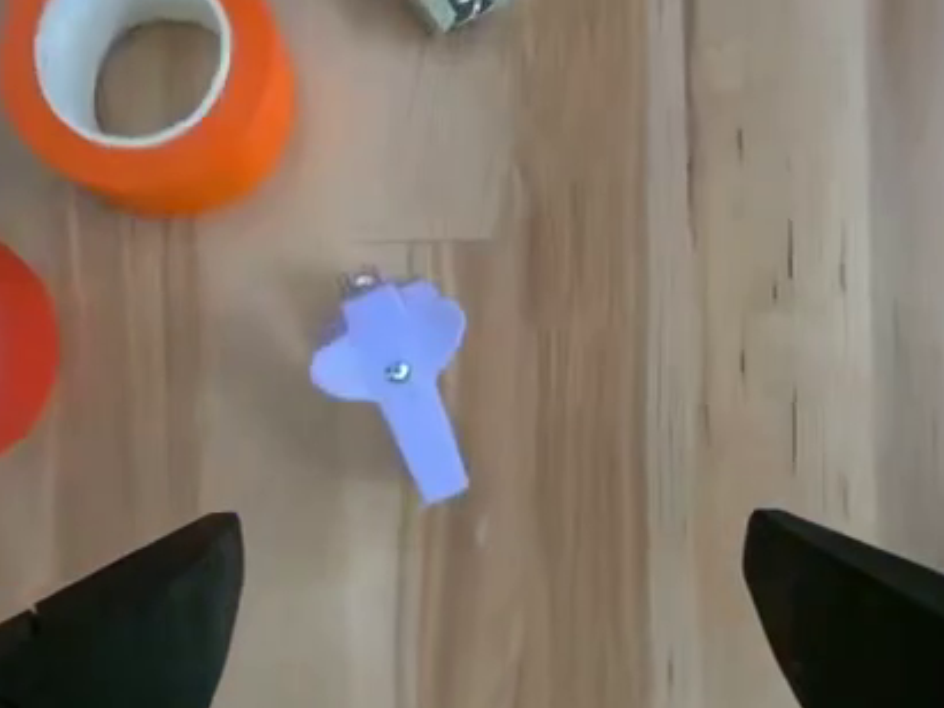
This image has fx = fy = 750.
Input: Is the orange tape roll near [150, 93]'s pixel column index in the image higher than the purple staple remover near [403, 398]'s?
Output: no
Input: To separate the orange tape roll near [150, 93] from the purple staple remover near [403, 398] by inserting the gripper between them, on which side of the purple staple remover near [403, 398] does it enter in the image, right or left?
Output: left
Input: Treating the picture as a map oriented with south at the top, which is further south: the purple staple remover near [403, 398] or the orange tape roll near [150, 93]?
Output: the orange tape roll
